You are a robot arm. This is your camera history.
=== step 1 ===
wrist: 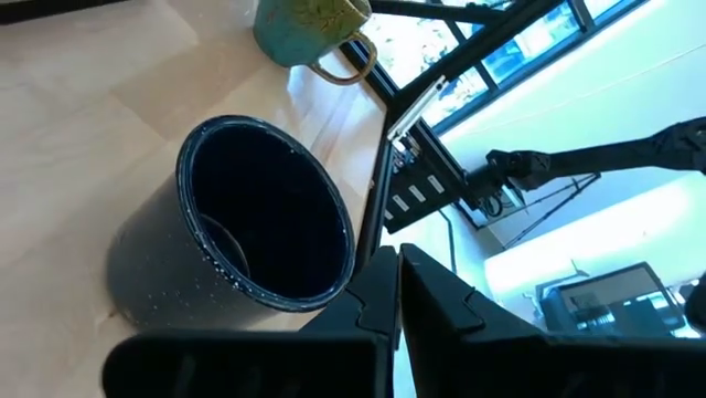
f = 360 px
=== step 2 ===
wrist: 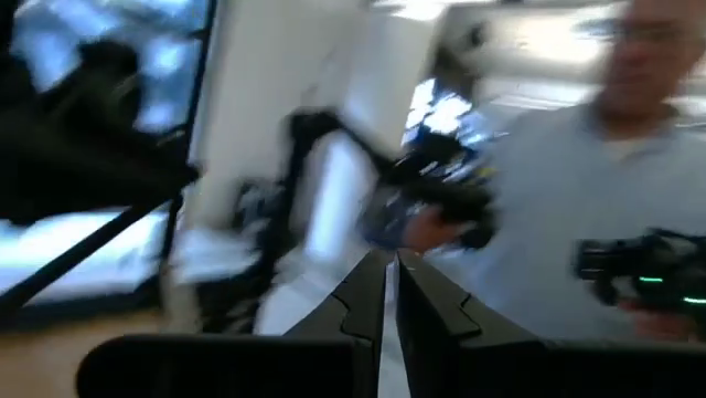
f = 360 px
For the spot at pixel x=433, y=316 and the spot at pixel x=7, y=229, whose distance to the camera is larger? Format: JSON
{"result": "spot at pixel x=7, y=229"}
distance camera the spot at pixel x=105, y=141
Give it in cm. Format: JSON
{"result_cm": 20.7}
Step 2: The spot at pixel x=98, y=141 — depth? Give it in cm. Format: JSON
{"result_cm": 20.4}
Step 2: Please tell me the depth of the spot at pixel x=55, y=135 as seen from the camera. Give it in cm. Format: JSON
{"result_cm": 18.1}
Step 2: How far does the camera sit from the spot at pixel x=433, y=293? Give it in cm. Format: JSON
{"result_cm": 7.5}
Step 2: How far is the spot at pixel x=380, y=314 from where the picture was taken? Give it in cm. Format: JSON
{"result_cm": 6.8}
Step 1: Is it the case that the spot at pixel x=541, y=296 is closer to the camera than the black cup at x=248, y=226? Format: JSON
{"result": false}
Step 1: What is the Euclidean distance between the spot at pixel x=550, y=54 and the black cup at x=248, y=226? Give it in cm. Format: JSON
{"result_cm": 344.3}
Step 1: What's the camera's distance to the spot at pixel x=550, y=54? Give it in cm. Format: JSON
{"result_cm": 295.9}
